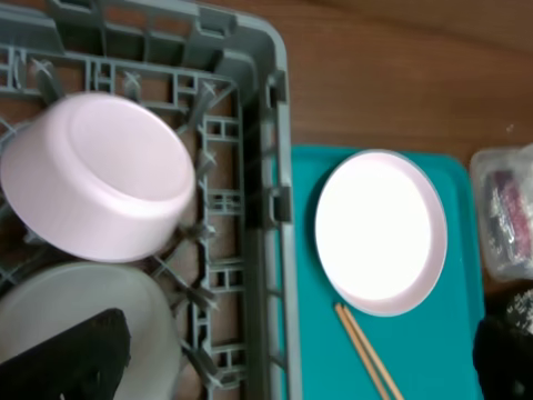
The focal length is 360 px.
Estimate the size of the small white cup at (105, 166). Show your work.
Physical size: about 10.7 cm
Opposite edges: (51, 243), (146, 110)
Apparent size = sqrt((146 - 51)^2 + (243 - 110)^2) = 163 px
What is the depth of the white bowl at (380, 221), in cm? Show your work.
Physical size: about 18.7 cm
Opposite edges: (381, 150), (381, 315)
Apparent size = 315 - 150 = 165 px
Distance = focal length * physical size / apparent size = 360 * 18.7 / 165 = 40.8 cm
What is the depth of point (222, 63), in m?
0.327
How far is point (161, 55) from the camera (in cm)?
31.5
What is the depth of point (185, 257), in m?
0.327
